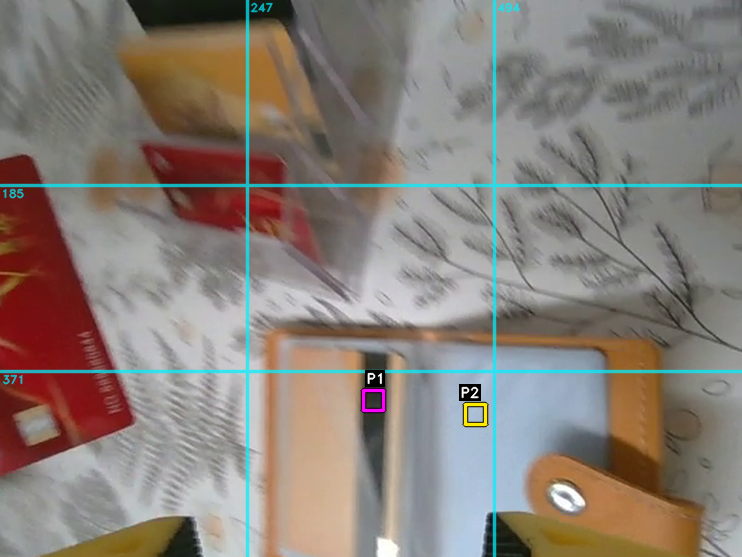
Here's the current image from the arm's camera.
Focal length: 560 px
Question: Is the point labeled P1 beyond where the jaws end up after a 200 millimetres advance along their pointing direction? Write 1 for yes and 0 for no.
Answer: 0

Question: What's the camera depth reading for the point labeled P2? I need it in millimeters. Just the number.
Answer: 184

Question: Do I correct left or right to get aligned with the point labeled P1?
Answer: right

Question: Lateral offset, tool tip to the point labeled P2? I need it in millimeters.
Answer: right by 45

